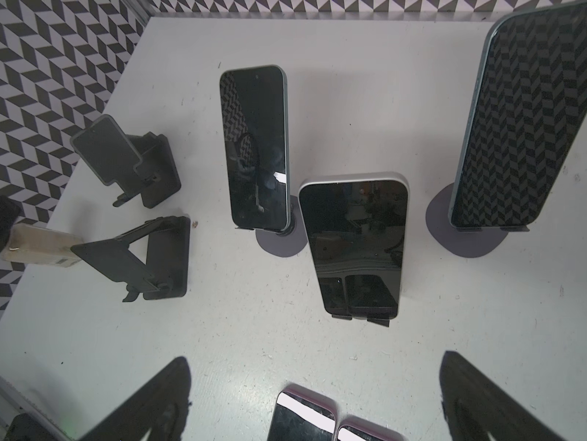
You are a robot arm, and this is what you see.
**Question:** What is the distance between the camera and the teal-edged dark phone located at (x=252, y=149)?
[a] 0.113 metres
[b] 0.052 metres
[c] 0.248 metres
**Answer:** c

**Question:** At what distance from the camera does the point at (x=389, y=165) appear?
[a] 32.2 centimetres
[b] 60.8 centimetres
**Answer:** a

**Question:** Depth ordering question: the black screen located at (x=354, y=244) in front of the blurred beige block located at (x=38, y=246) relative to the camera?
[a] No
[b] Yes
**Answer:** b

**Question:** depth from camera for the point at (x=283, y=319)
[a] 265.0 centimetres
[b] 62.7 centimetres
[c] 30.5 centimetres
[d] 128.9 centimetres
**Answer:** c

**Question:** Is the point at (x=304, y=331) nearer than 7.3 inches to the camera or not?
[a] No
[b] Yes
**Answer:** a

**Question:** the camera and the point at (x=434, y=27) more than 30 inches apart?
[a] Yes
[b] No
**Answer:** b

